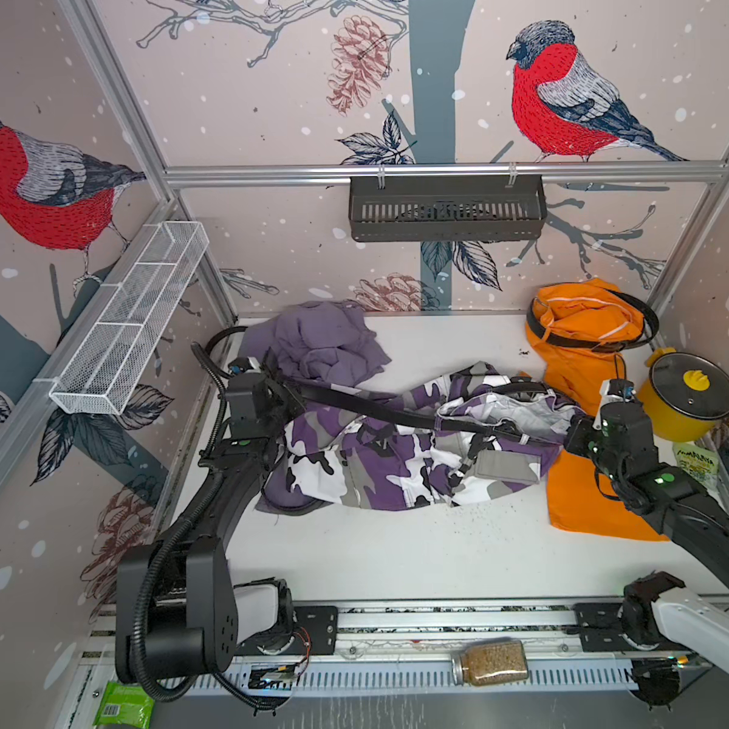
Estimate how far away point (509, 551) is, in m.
0.834
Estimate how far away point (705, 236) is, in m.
1.043
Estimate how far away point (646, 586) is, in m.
0.668
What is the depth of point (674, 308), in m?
1.185
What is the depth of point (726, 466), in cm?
98.1
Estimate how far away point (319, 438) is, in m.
0.896
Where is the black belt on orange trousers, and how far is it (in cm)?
(630, 342), 110.1 cm
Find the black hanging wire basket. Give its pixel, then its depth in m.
(382, 209), 0.958 m
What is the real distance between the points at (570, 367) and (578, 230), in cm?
34.0
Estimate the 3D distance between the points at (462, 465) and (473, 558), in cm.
17.2
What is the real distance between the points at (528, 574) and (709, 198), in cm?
88.9
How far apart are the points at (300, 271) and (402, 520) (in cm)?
68.4
